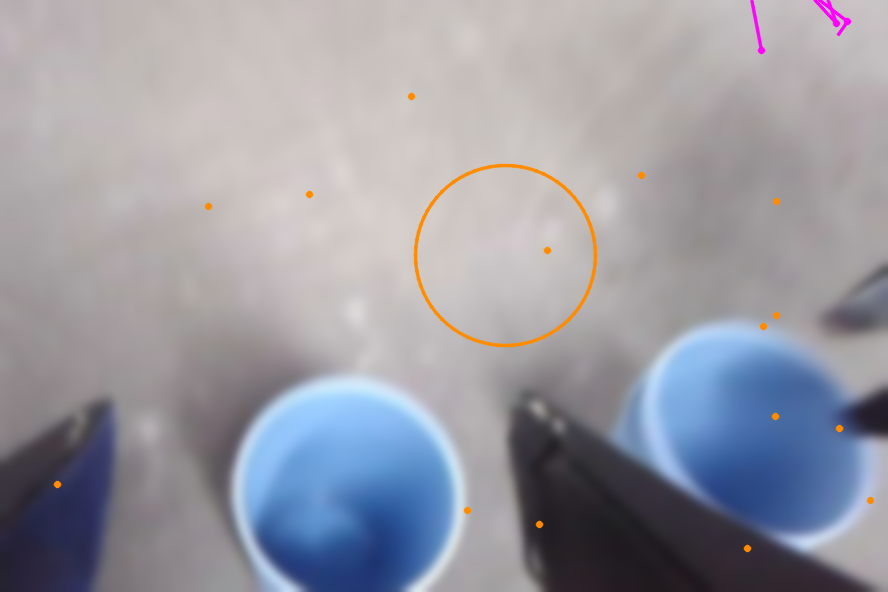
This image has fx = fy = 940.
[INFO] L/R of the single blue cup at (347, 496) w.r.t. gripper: right
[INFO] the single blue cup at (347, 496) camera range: 431 millimetres
